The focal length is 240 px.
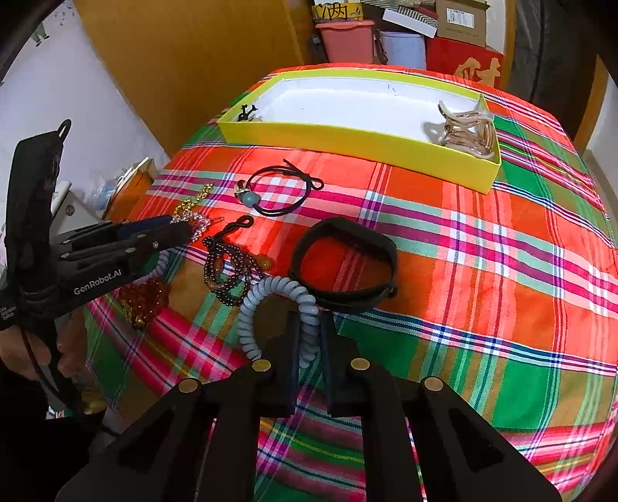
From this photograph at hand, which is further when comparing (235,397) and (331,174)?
(331,174)

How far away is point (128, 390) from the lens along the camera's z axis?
0.131m

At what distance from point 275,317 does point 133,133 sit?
1.195 metres

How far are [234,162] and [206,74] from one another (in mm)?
725

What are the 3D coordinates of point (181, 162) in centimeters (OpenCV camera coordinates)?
(-16.2, -12.3, 25.5)

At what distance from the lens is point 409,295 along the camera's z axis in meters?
0.129

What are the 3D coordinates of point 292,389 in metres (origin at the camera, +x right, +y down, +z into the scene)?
(-0.005, 0.043, 0.069)

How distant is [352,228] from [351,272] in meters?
0.028

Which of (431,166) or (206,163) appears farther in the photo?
(206,163)

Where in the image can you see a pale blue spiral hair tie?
[251, 305]

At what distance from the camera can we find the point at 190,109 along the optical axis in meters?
0.741

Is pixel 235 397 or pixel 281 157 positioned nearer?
pixel 235 397

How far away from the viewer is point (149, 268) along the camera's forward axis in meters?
0.183

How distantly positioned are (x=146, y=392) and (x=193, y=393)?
0.127 meters

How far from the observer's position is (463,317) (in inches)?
4.51

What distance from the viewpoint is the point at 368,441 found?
49 millimetres

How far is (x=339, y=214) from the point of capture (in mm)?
166

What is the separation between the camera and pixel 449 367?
0.341 feet
